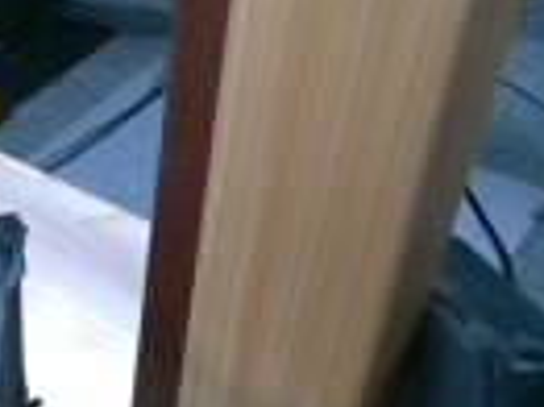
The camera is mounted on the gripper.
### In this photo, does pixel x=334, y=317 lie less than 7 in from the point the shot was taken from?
yes

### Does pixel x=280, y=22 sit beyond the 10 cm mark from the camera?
no

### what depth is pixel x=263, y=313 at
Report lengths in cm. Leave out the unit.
7.9

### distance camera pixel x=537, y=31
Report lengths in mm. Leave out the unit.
1703

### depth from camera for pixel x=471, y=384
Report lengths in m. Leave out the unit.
0.077

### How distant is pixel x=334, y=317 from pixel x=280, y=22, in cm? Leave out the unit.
2.5

